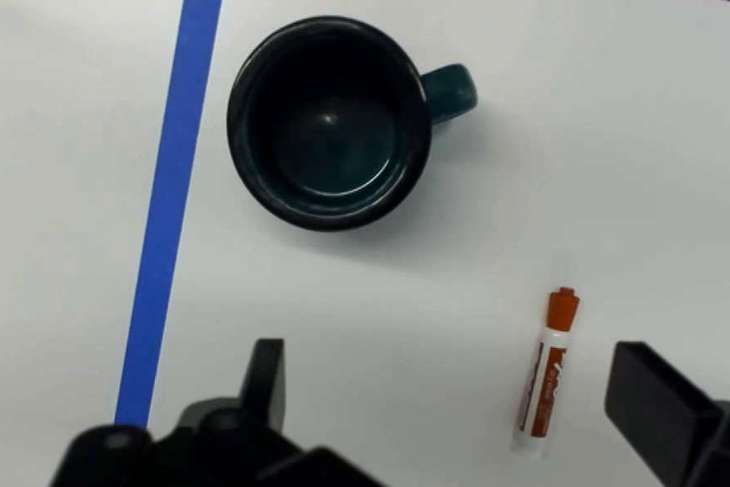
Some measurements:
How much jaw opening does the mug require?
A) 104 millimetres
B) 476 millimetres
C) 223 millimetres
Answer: A
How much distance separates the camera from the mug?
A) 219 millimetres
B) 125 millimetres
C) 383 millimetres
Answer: C
